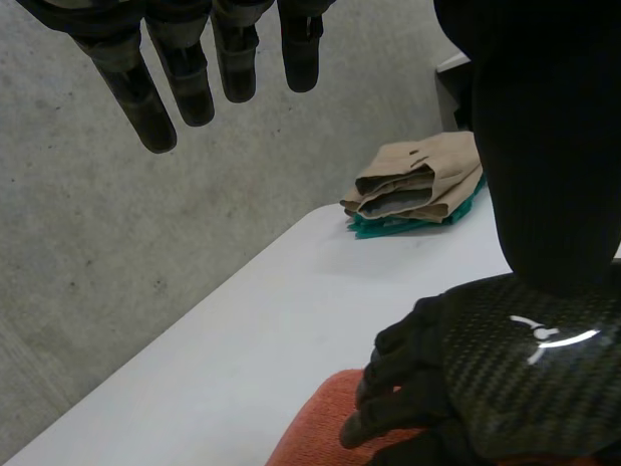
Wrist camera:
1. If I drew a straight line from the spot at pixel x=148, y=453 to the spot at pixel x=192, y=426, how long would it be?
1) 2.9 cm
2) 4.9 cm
2
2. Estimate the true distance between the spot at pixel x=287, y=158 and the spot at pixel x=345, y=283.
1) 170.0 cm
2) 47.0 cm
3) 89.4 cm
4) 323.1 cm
2
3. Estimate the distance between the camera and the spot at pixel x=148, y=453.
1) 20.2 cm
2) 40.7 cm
2
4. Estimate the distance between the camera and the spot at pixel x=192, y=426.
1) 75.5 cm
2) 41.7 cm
2
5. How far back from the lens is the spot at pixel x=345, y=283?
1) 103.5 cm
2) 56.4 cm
2
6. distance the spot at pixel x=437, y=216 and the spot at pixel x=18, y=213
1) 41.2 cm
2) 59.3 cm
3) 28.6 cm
2
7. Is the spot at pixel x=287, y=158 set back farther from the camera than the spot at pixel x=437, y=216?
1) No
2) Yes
2
